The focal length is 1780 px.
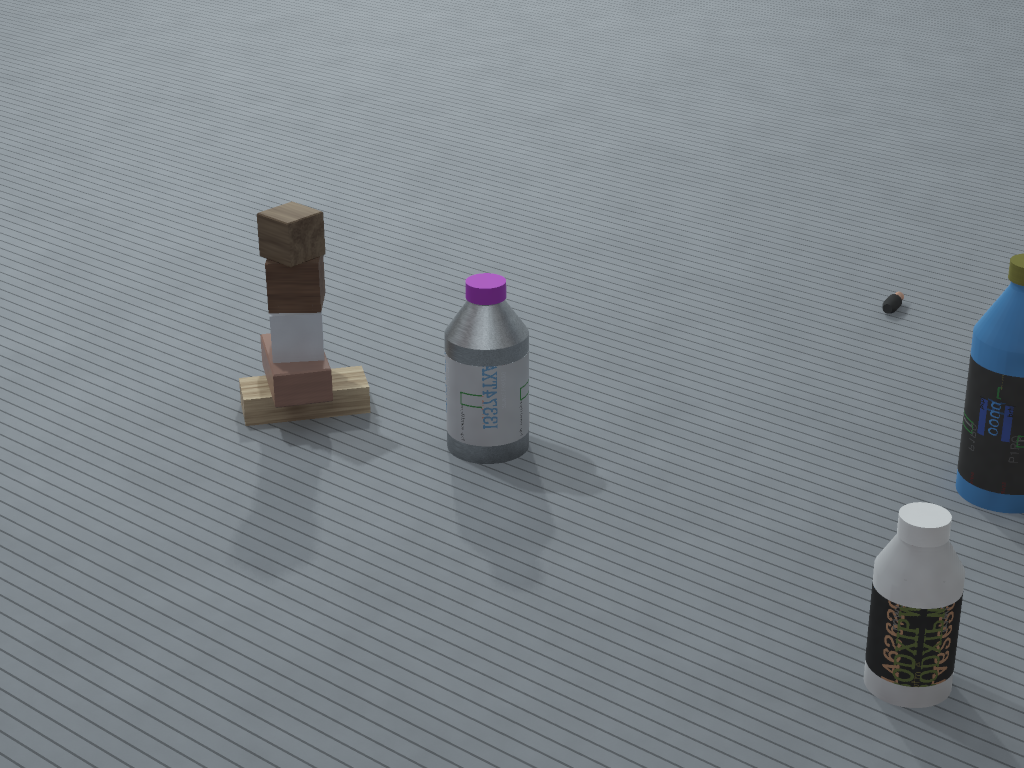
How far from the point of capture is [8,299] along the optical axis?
1.629m

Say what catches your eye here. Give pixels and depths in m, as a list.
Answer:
- plug (893, 302): 1.576 m
- bottle (915, 611): 1.025 m

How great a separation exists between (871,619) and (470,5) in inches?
68.81

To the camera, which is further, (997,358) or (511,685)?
(997,358)

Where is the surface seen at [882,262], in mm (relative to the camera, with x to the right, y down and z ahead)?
(353, -116, 1694)

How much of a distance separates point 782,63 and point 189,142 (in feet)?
2.601

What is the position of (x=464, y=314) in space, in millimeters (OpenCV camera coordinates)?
(-35, -51, 1304)

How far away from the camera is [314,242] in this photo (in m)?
1.351

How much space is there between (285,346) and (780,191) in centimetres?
70.6

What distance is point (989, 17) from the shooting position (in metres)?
2.542

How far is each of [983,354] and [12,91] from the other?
4.713 ft

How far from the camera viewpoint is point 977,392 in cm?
124.2

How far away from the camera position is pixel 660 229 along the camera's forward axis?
1.779 metres

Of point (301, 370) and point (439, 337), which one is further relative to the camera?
point (439, 337)

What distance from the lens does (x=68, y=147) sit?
203.4 centimetres

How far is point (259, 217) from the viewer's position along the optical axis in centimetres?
134.5

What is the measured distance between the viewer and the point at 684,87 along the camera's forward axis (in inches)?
87.94

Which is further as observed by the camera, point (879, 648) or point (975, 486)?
point (975, 486)
